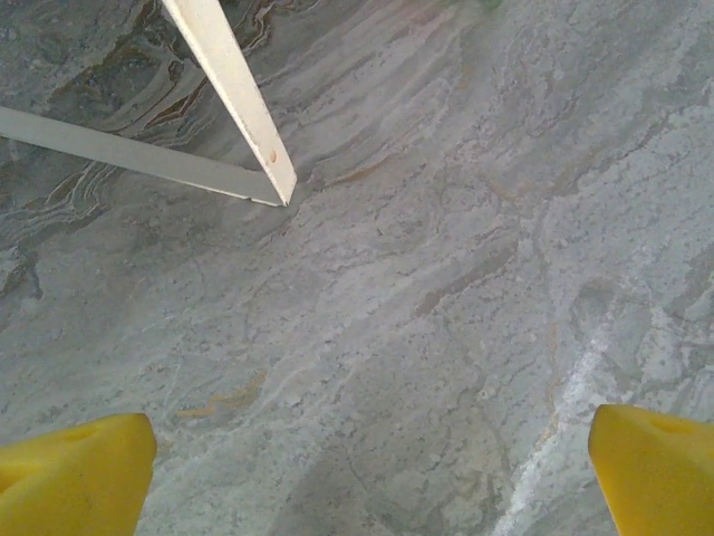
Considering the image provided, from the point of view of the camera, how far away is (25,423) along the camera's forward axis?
0.493ft

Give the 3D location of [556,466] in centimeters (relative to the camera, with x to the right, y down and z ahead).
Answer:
(6.6, 6.7, 14.7)

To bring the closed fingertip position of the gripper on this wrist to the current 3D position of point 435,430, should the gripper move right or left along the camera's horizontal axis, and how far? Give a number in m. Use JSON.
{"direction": "right", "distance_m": 0.024}

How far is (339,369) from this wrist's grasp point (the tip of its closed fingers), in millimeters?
62

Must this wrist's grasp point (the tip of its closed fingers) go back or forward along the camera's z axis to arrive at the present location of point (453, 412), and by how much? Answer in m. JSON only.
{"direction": "forward", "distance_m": 0.058}

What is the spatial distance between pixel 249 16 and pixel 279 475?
0.185 m

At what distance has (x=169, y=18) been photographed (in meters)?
0.188

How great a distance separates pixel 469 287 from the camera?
0.161 m

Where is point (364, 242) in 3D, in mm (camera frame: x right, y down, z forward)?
(1, -10, 165)

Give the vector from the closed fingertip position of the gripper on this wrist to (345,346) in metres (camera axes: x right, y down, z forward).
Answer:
(-0.007, -0.007, 0.064)

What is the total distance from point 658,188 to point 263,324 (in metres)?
0.161

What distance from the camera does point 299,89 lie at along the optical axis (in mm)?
180

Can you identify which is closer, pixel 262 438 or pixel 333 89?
pixel 262 438

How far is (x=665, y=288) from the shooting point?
0.161 meters

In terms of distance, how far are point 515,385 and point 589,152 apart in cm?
9.7

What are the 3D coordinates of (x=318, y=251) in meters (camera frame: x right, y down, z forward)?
(-0.016, -0.006, 0.164)

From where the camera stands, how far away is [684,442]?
70 millimetres

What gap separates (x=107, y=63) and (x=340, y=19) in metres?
0.101

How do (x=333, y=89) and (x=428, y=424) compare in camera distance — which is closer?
(x=428, y=424)

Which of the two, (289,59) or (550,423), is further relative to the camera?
(289,59)

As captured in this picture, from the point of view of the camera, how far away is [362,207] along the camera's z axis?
168 millimetres

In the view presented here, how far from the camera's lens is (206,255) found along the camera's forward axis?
0.164m

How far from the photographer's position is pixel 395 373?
0.154 m

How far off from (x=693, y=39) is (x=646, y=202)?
8.0cm

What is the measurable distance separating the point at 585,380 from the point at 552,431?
22 millimetres
